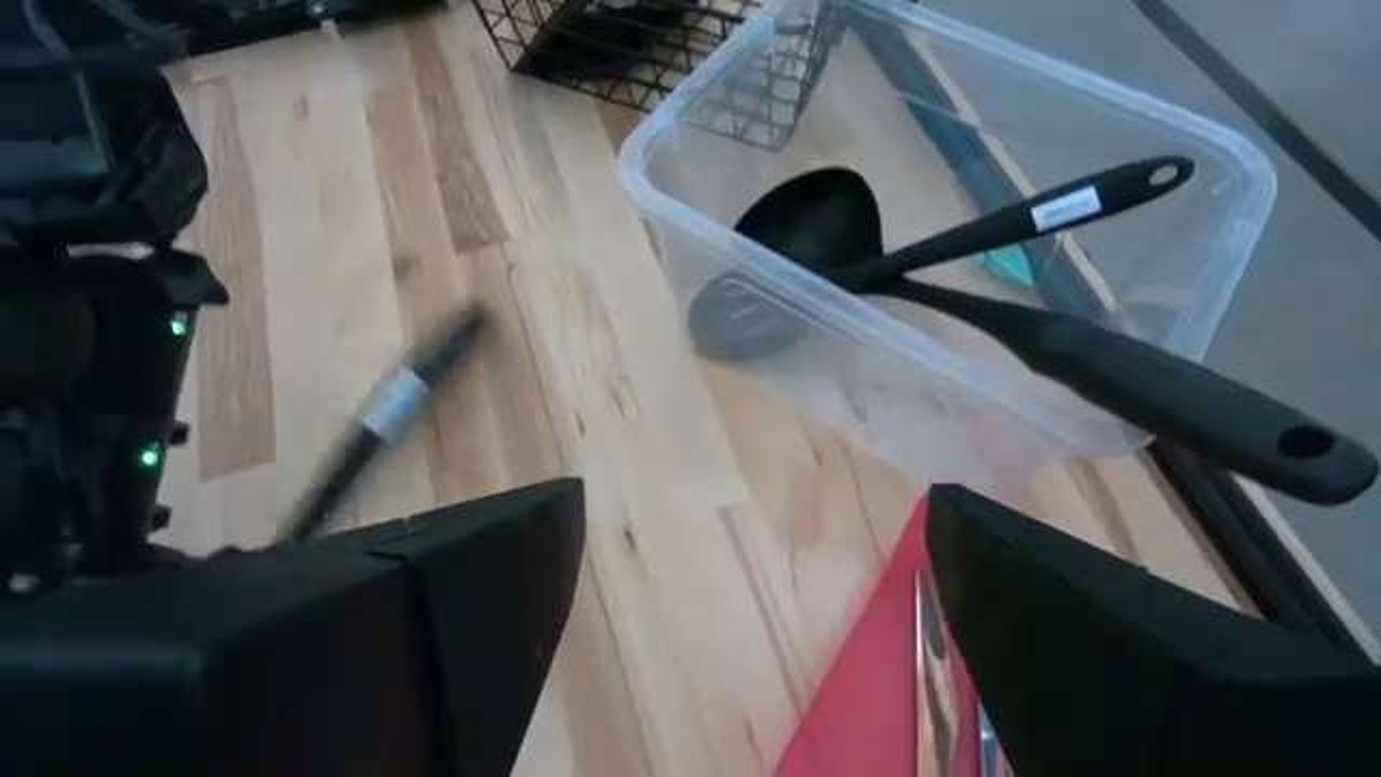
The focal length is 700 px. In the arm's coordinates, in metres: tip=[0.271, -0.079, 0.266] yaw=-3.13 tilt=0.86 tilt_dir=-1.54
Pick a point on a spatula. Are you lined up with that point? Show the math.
Spatula: at (821, 238)
Where the gripper would land if lowered vertically: (723, 696)
Offset right in the picture ≈ 0.066 m
Offset up in the picture ≈ 0.267 m
Picture right, in the arm's axes = (cos(yaw), sin(yaw)) = (cos(-3.13), sin(-3.13)) = (-1.000, -0.012)
Picture up, in the arm's axes = (-sin(yaw), cos(yaw)) = (0.012, -1.000)
Move = offset right * picture right + offset up * picture up = 0.066 * (-1.000, -0.012) + 0.267 * (0.012, -1.000) = (-0.063, -0.268) m
Target = tip + move = (0.271, -0.079) + (-0.063, -0.268) = (0.208, -0.347) m
Length of the move = sqrt((-0.063)^2 + (-0.268)^2) = 0.275 m
Lined up (within 0.02 m)? 0.275 >= 0.02, so no
